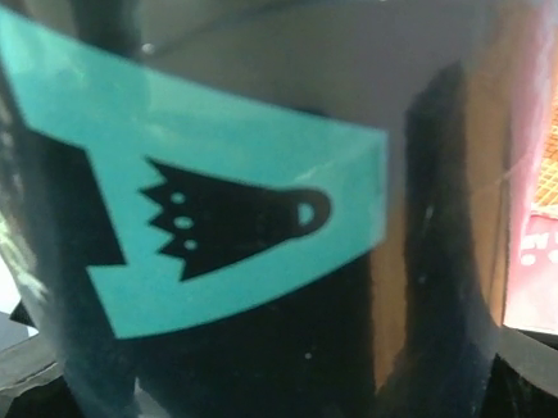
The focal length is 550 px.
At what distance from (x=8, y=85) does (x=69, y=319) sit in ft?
0.090

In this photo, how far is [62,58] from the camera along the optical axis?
48mm

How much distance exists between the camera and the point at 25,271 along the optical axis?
0.064 m

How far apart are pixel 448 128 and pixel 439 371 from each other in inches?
1.28

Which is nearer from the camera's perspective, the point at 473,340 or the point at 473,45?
the point at 473,45

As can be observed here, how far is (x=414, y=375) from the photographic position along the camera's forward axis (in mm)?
66

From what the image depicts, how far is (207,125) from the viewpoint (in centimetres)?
4.9

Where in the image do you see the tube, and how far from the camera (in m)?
[218,236], 0.055 m

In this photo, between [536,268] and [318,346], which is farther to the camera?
[536,268]

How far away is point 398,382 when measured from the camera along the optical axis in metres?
0.066

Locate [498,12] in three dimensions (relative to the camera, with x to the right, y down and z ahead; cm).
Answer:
(2.1, -1.9, 5.1)

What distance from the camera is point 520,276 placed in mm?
457

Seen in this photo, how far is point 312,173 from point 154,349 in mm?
27

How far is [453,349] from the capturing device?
69 millimetres

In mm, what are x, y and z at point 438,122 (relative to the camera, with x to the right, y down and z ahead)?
(16, -8, 53)

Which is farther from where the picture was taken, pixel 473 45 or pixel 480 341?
pixel 480 341

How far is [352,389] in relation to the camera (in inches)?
2.50
